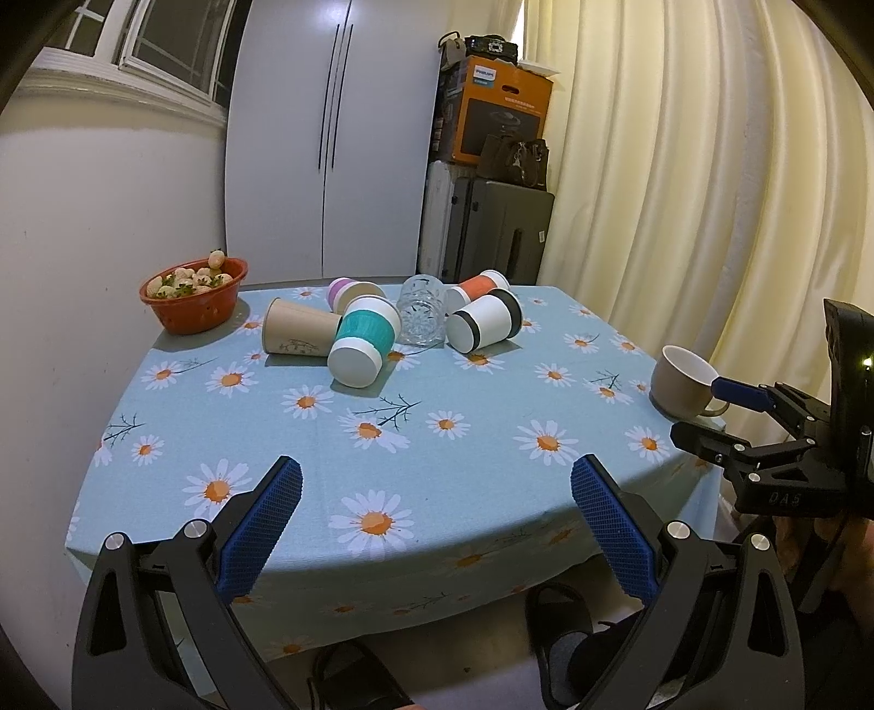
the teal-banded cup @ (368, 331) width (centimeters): 5.9
